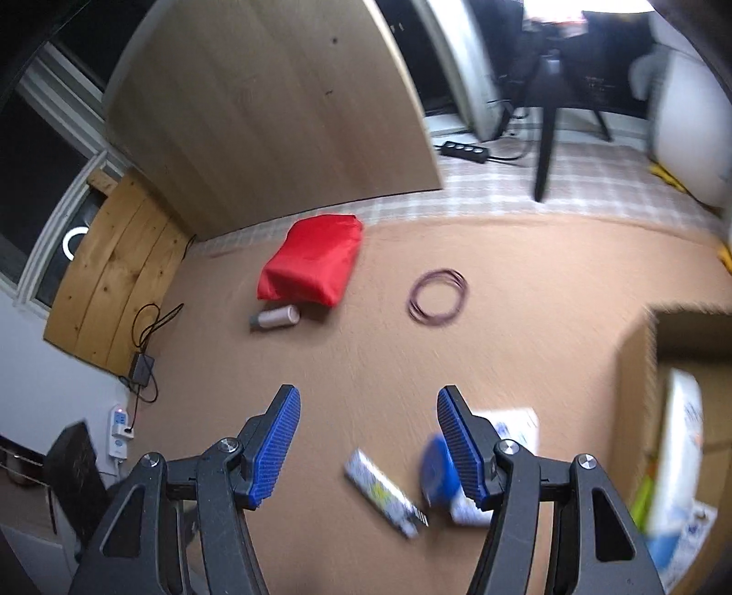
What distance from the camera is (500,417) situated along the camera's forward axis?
0.522ft

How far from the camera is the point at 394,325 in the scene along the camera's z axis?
25.4 centimetres

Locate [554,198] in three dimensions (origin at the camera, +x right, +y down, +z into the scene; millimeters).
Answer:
(196, -125, 230)

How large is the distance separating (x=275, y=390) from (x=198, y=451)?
16.9cm

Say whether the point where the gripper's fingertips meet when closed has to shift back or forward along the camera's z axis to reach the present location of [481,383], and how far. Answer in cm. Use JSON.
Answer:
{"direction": "forward", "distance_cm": 6.9}

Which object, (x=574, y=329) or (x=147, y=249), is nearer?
(x=574, y=329)

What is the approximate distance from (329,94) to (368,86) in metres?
0.046

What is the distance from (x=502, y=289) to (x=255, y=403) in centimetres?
27.7

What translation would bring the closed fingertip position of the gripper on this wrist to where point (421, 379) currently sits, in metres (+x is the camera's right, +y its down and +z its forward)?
(0.042, 0.013, 0.093)

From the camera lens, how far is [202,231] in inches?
21.21

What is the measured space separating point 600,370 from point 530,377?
60 mm

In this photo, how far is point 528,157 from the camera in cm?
26.4

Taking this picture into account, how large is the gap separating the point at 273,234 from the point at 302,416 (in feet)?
0.970

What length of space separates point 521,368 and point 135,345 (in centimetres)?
72.1

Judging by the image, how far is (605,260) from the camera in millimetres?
181

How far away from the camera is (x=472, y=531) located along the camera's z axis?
15.1 cm

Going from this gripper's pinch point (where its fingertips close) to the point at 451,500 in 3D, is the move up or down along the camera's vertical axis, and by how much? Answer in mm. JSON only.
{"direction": "down", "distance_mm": 79}

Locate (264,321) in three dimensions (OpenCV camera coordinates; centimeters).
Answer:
(-12.0, 0.4, 31.4)

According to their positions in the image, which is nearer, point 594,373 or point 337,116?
point 594,373

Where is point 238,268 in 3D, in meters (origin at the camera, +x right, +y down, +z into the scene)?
(-0.213, -0.081, 0.425)

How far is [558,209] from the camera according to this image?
223mm

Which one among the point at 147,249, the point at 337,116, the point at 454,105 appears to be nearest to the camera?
the point at 337,116

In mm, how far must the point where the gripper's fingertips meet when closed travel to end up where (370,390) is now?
112

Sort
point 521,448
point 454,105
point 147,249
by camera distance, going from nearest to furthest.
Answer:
point 521,448, point 454,105, point 147,249

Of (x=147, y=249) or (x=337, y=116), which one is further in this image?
(x=147, y=249)

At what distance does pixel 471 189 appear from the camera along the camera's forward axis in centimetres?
28.2

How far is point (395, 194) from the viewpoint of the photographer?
333 millimetres
